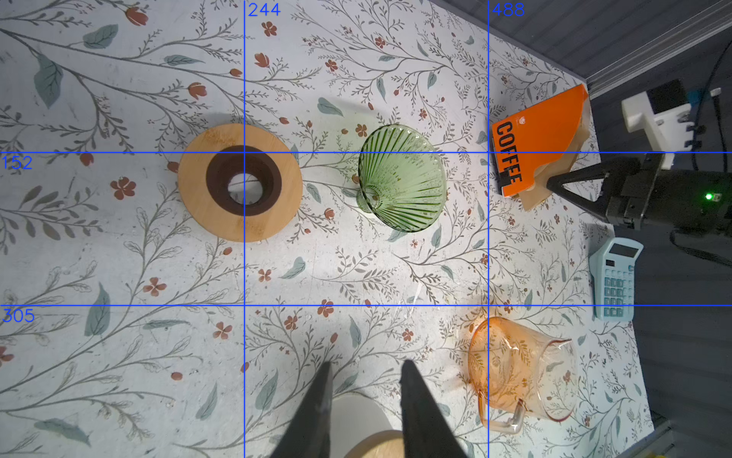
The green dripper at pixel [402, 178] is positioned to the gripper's right.
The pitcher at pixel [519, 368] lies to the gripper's right.
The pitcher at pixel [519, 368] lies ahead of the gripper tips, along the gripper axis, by 14 cm.
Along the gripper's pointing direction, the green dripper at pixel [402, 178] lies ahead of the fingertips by 21 cm.
